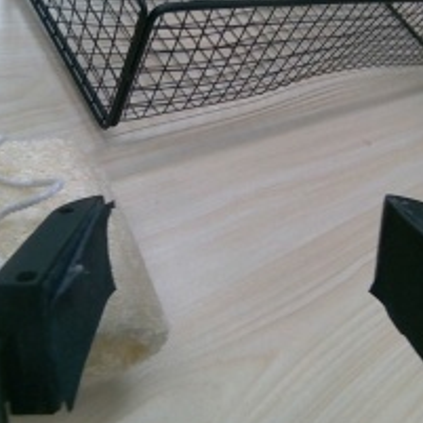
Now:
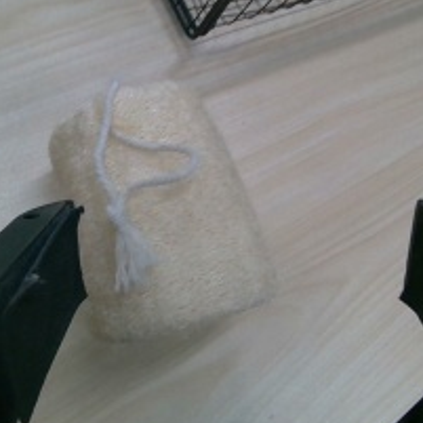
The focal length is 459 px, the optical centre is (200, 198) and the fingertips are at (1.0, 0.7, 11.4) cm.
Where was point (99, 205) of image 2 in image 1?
out of view
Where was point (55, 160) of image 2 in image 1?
out of view
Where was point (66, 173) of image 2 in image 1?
out of view
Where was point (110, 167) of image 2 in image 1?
out of view
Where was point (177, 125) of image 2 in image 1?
[57, 169]
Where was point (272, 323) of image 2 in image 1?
[190, 400]
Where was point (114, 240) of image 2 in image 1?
out of view
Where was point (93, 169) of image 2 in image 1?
out of view
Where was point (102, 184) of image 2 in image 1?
out of view
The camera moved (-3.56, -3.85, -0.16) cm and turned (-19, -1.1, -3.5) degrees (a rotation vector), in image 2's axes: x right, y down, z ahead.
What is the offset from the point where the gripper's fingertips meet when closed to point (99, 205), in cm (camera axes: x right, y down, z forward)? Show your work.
Match in image 1: out of view, so can't triangulate
Estimated depth ≈ 13.0 cm
Right of the camera = (x − centre x) × depth / focal length = (99 − 200) × 13.0 / 459 = -2.9 cm
Down from the camera = (y − centre y) × depth / focal length = (205 − 198) × 13.0 / 459 = 0.2 cm
Offset = (right, down, depth) − fingertips = (-2.9, 0.2, 13.0) − (1.0, 0.7, 11.4) = (-3.9, -0.5, 1.6) cm
Would closing now pinch that exact spot? no
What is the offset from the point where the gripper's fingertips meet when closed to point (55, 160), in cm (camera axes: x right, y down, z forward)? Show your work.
Match in image 1: out of view, so can't triangulate
Estimated depth ≈ 14.7 cm
Right of the camera = (x − centre x) × depth / focal length = (55 − 200) × 14.7 / 459 = -4.6 cm
Down from the camera = (y − centre y) × depth / focal length = (160 − 198) × 14.7 / 459 = -1.2 cm
Offset = (right, down, depth) − fingertips = (-4.6, -1.2, 14.7) − (1.0, 0.7, 11.4) = (-5.6, -1.9, 3.3) cm
Would closing now pinch that exact spot? no
